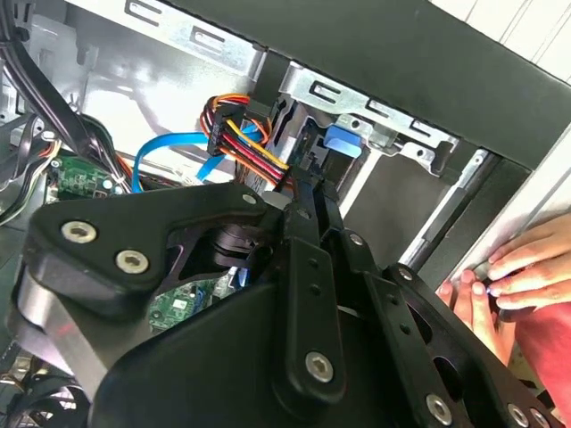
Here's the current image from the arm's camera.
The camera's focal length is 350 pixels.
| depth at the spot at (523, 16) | 290mm |
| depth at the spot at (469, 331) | 106mm |
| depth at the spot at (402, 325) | 88mm |
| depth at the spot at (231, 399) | 60mm |
